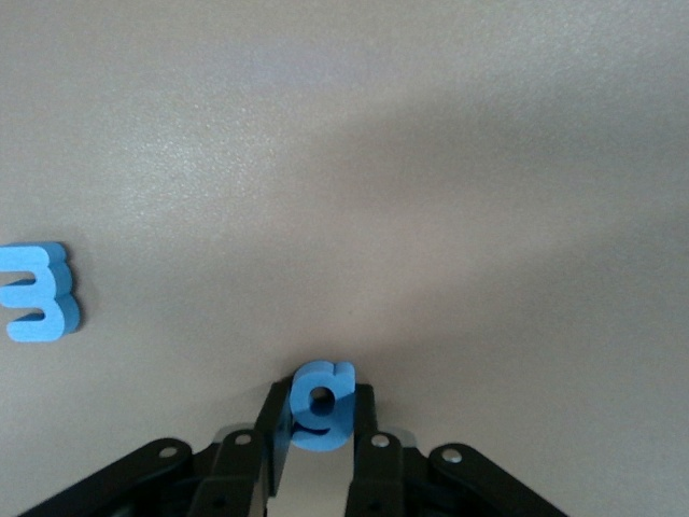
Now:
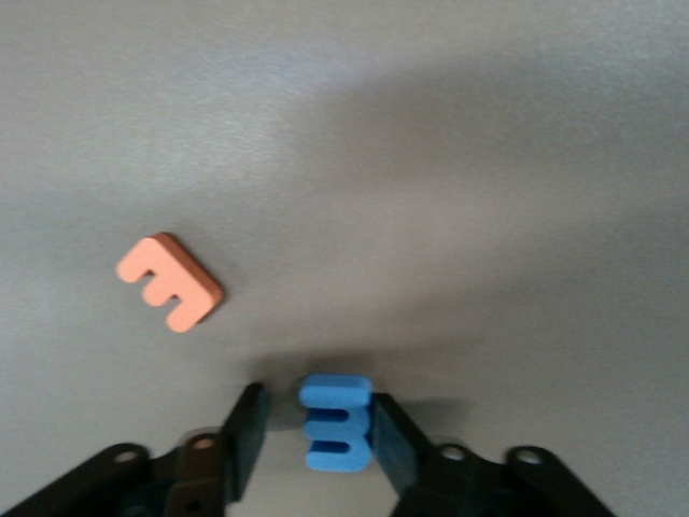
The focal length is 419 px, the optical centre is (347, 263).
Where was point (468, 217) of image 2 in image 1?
[89, 62]
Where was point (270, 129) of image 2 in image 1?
out of view
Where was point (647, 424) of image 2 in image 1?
[311, 258]
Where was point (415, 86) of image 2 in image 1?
out of view
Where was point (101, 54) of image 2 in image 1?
out of view
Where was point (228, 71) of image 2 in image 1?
out of view
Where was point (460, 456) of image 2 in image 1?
on the gripper
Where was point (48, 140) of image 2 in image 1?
out of view
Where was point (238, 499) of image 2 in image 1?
on the gripper
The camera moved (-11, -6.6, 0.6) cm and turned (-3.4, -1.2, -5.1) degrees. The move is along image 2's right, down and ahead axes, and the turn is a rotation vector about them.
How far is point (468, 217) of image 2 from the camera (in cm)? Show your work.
Match in image 1: (89, 62)
Lens distortion: small
With the camera's turn undone = (89, 62) rotated by (3.4, 1.2, 5.1) degrees = (113, 11)
Parallax in x = 113 − 468 = -355 px
Pixels from centre = 113 − 347 = -234 px
Depth = (focal length × move right − pixels from centre × move ahead) / parallax = (419 × (-11) − (-234) × 0.6) / (-355) = (-4609 − (-140.4)) / (-355) = -4468.6 / (-355) = 12.6 cm
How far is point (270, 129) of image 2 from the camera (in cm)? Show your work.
Match in image 1: out of view, so can't triangulate
Estimated depth ≈ 12.4 cm
